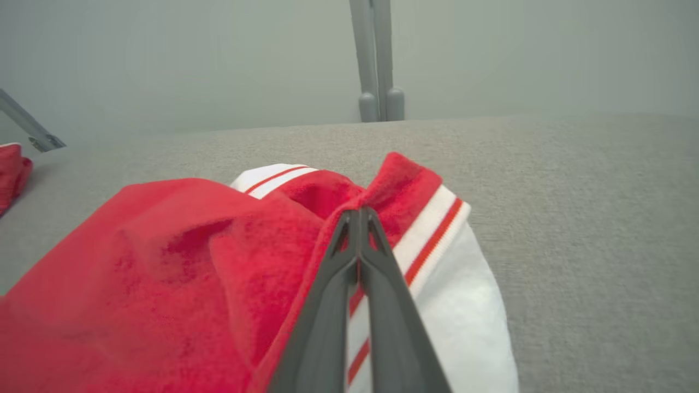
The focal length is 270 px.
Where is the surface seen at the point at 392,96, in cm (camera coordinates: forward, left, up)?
(58.9, -9.7, 22.1)

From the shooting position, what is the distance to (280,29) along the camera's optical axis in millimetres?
505

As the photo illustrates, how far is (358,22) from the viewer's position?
0.49m

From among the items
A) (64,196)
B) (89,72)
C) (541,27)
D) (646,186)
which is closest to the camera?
(646,186)

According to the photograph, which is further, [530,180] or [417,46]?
[417,46]

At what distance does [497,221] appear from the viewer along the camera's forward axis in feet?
0.66

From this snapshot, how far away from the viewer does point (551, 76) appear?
1.675ft

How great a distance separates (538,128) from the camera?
271 millimetres

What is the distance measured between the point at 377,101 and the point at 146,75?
0.53 metres

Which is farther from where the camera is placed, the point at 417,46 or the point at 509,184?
the point at 417,46

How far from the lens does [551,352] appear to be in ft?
0.47

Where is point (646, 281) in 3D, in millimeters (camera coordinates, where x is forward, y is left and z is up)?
(160, -188, -54)

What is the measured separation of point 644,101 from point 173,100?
3.370 ft

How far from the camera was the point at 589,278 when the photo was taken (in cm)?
16.5

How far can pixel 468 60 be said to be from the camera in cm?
51.0

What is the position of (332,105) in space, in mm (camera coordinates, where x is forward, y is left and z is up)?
(616, 37, 209)

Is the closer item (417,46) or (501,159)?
(501,159)

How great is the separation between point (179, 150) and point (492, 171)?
0.35 meters

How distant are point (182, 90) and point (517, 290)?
2.404 feet

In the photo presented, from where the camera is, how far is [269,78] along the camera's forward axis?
0.58 m

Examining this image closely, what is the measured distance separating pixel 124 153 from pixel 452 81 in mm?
577

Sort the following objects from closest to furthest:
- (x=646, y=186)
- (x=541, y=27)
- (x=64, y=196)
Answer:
(x=646, y=186), (x=64, y=196), (x=541, y=27)

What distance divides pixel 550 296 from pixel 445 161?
0.14 metres
